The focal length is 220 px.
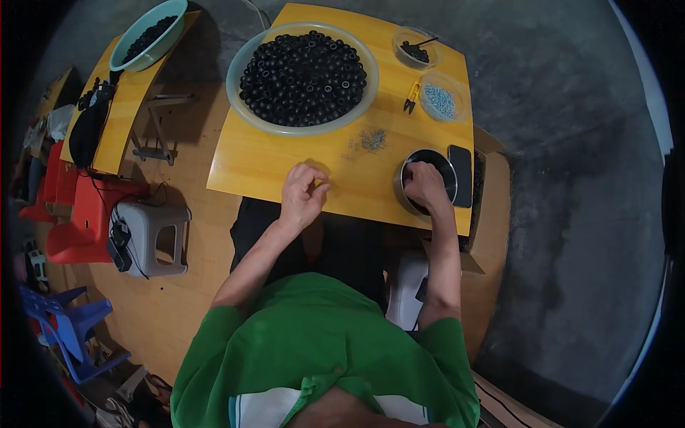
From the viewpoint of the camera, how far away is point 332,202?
426 millimetres

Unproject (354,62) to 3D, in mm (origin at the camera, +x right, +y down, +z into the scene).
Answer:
(19, -280, 372)

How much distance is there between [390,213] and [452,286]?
19.5cm

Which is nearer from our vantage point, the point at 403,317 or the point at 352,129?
the point at 352,129

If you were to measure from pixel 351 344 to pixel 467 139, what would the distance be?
1.725 feet

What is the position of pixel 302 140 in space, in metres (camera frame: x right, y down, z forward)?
(-0.084, -0.126, 0.418)

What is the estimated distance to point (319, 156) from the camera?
421mm

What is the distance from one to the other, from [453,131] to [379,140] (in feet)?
0.685

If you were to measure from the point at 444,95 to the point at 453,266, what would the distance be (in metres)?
0.417

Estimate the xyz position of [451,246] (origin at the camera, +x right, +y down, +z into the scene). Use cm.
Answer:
(18.1, 7.2, 33.5)

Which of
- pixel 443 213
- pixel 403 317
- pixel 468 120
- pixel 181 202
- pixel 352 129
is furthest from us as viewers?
pixel 181 202

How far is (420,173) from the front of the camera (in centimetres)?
36.5

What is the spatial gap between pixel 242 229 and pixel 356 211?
300 mm

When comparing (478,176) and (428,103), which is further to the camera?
(478,176)

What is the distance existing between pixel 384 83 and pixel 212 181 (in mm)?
439

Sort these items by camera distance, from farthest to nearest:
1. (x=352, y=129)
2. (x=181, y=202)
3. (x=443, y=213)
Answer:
(x=181, y=202) → (x=352, y=129) → (x=443, y=213)

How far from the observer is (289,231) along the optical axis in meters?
0.357

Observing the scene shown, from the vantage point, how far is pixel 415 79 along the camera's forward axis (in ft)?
1.536

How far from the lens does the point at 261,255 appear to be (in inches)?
13.42

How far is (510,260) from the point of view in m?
0.992

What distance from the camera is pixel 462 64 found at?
0.513m

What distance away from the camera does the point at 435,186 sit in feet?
1.151

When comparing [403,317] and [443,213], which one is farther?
[403,317]
